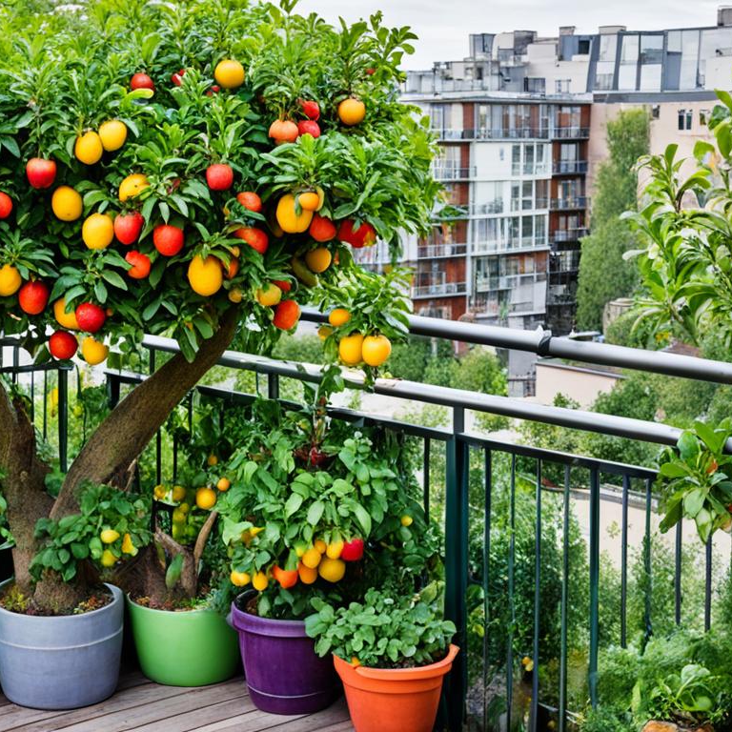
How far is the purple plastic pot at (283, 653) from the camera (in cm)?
281.1
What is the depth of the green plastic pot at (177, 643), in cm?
298.4
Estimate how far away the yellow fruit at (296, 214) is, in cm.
228.9
